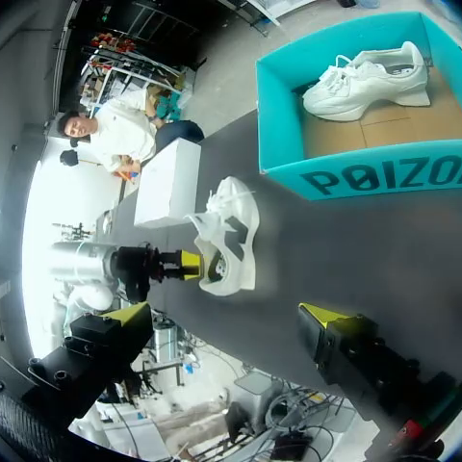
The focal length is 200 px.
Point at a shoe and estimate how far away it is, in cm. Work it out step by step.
Position in the image: (228, 225)
Edges: (218, 186), (236, 291)
Span in pixels = √((236 - 218)² + (291 - 186)²) = 107 px
Real span ≈ 26.0 cm
Distance = focal length · real span / span in pixels = 200 · 26.0 / 107 = 48.6 cm
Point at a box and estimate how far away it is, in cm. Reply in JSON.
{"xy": [168, 180], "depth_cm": 65.0}
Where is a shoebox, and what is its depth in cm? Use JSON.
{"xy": [303, 163], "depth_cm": 22.8}
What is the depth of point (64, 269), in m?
0.354
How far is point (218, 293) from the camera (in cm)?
43.0
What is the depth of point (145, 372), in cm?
186.3
